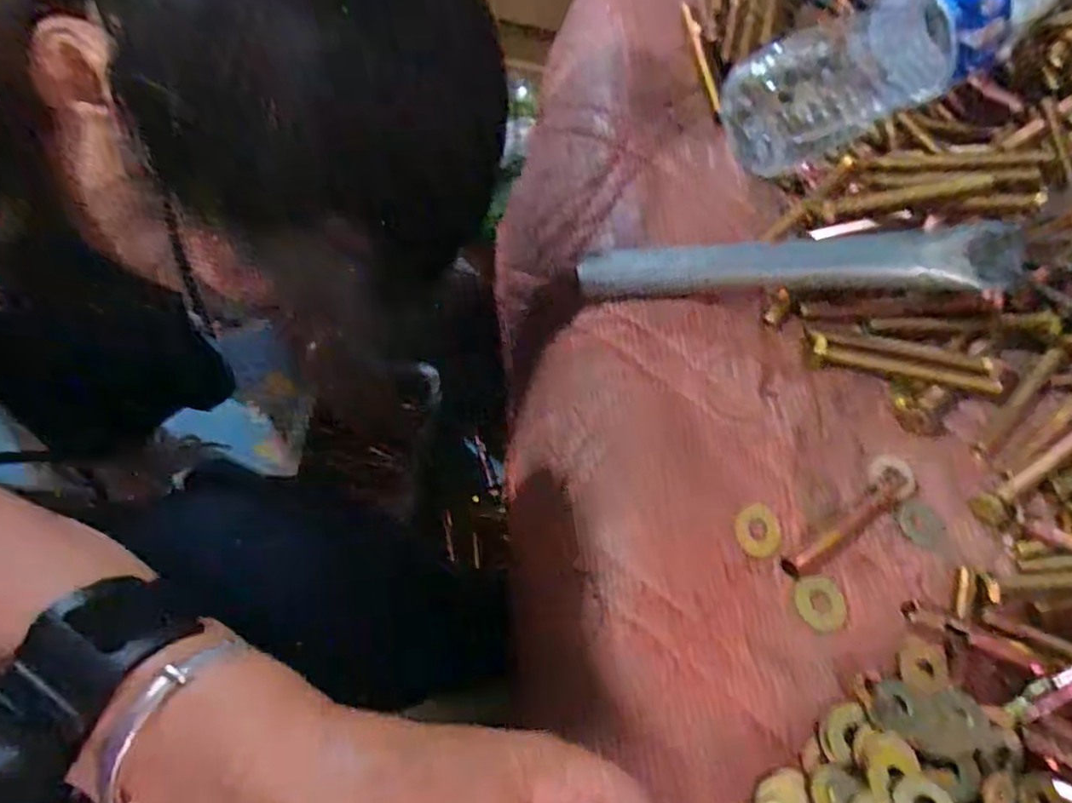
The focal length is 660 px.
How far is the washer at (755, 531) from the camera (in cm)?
31.1
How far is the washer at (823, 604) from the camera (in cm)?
30.2
